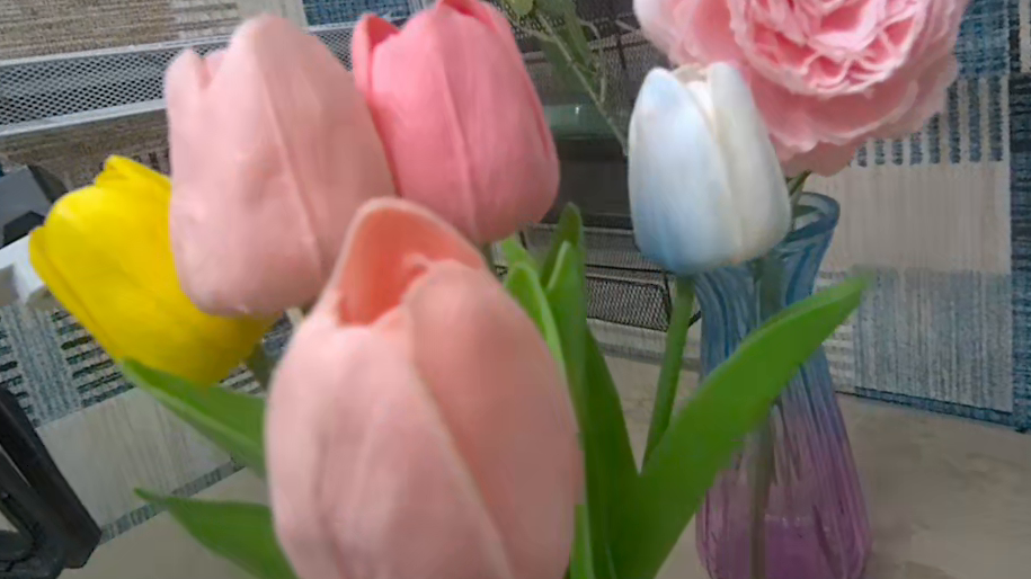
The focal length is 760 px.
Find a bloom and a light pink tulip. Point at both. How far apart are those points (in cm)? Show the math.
Bloom: at (425, 469), depth ≈ 7.0 cm
Light pink tulip: at (441, 74), depth ≈ 13.0 cm
Offset in the image plane ≈ 4.9 cm
Depth offset = 13.0 − 7.0 = 6.0 cm
Straight-line distance = √(offset in the image plane² + depth offset²) = √(4.9² + 6.0²) = 7.7 cm
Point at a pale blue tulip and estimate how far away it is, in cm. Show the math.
Location: (711, 197)
Edge pixels: (629, 175), (777, 162)
Size in the image = √((777 − 629)² + (175 − 162)²) = 149 px
Physical size ≈ 3.1 cm
Distance = focal length × physical size / size in the image = 760 × 3.1 / 149 = 15.8 cm
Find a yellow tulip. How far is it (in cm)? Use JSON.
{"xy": [103, 254], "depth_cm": 13.6}
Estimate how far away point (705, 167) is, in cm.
15.7
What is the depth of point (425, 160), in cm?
13.1
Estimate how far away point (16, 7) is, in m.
0.67
